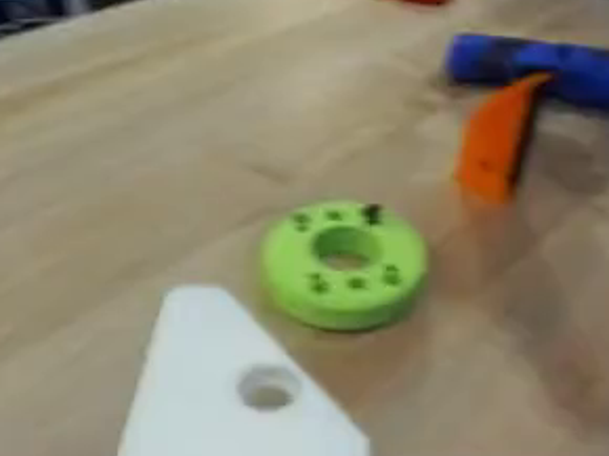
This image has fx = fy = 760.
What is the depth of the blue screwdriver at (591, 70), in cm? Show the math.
Physical size ≈ 4.3 cm
Edges: (587, 105), (595, 49)
Size in pixels = √((595 - 587)² + (105 - 49)²) = 57 px
Distance from the camera = focal length × physical size / size in pixels = 760 × 4.3 / 57 = 57.3 cm
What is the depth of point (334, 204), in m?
0.444
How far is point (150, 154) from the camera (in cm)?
50.7
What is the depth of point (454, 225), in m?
0.470
